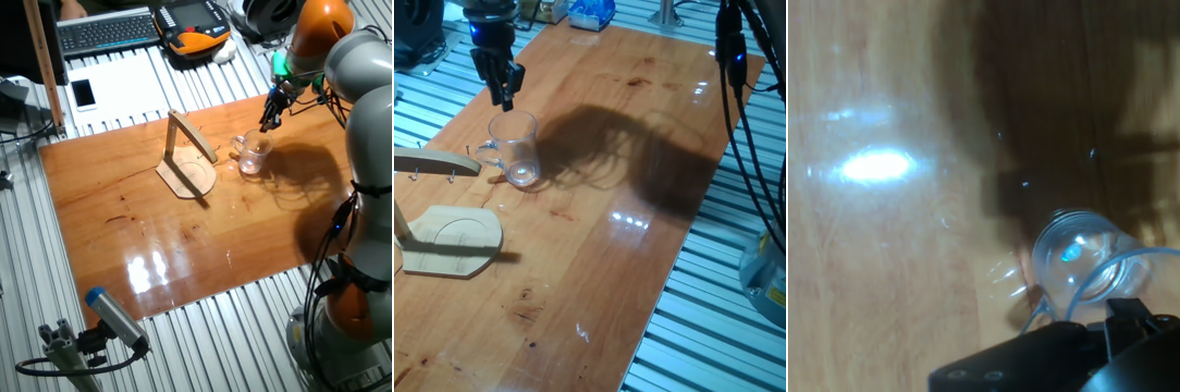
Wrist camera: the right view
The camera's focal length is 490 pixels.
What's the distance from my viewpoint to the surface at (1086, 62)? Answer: approximately 34.6 cm
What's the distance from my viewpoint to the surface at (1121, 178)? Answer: approximately 36.3 cm
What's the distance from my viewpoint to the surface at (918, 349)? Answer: approximately 37.0 cm
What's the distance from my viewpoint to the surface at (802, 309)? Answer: approximately 35.7 cm
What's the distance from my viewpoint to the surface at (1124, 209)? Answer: approximately 36.8 cm
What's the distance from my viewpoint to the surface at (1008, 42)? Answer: approximately 33.9 cm
